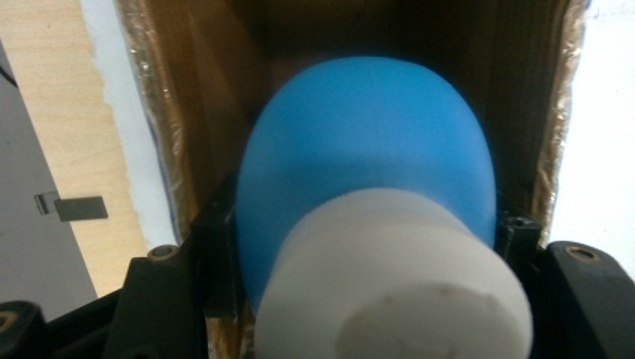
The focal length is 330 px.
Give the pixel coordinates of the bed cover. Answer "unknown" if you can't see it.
unknown

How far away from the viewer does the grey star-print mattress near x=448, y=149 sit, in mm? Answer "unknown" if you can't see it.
unknown

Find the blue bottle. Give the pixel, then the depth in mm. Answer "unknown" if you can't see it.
x=366, y=172, 70 mm

